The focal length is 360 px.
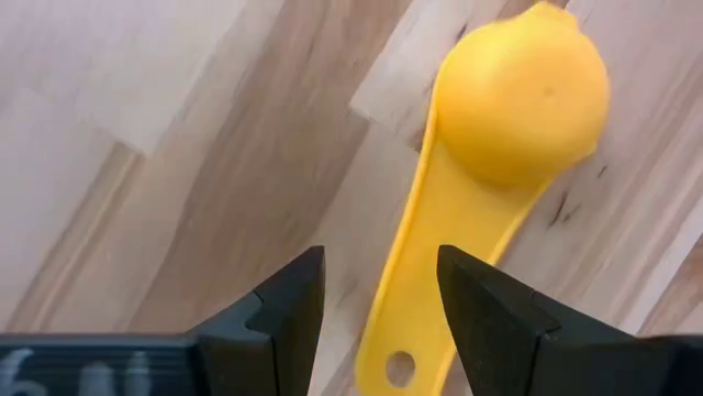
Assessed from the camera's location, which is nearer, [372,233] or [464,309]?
[464,309]

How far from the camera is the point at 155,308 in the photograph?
0.12 metres

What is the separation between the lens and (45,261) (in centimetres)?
11.1

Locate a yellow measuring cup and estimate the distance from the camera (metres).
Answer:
(516, 94), 0.098 metres

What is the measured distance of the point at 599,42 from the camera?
121mm

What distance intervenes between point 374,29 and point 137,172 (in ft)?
0.29

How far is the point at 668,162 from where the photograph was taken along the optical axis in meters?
0.13

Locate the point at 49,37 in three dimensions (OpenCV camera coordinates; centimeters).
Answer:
(-9.2, -4.9, 10.6)

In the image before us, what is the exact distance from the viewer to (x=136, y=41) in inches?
4.27

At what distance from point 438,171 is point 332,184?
0.04m

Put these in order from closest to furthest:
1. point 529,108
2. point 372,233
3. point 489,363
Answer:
point 489,363
point 529,108
point 372,233

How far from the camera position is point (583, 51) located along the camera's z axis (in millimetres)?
100

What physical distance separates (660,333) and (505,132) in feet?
0.34

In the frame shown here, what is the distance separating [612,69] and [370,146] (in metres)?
0.09

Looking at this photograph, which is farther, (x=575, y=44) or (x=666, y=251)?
(x=666, y=251)

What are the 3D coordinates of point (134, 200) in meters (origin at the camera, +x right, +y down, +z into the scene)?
(-0.069, 0.000, 0.112)

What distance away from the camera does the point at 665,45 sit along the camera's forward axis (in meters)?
0.12

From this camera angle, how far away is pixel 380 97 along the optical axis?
116 mm
